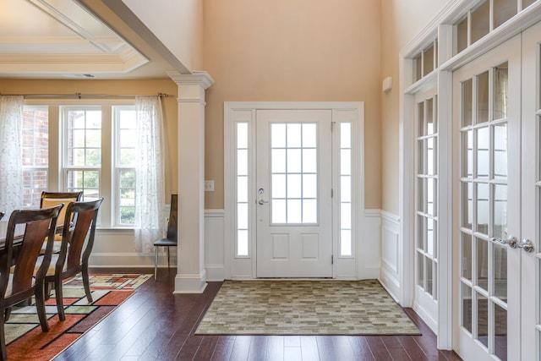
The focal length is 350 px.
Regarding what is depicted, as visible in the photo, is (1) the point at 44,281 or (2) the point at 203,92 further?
(2) the point at 203,92

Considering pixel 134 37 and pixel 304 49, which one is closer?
pixel 134 37

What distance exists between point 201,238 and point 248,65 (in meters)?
2.18

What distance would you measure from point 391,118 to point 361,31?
49.1 inches

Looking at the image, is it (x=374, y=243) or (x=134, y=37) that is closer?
(x=134, y=37)

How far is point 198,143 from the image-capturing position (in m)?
3.88

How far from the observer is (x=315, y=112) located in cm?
429

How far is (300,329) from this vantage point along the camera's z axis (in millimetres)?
2916

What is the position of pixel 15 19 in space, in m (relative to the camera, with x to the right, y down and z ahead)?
(-2.58, -1.63, 3.50)

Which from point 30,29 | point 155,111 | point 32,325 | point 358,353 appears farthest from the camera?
point 155,111

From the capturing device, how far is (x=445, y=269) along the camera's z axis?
257 cm

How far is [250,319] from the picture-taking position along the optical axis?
314cm

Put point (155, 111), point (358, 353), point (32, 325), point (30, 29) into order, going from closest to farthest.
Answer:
point (358, 353) → point (32, 325) → point (30, 29) → point (155, 111)

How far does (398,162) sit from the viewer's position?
3.62m

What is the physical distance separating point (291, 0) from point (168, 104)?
6.83 ft

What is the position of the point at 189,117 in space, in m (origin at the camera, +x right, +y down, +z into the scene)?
(-0.91, -0.70, 3.88)

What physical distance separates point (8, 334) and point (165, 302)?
50.9 inches

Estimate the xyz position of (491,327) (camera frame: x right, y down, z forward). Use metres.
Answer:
(1.35, 0.90, 2.11)

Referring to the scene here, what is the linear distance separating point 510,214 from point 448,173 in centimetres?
69

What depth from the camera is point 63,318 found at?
10.1ft

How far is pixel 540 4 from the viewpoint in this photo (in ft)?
5.24

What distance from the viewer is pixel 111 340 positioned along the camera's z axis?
273 cm

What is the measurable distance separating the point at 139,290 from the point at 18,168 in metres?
2.52
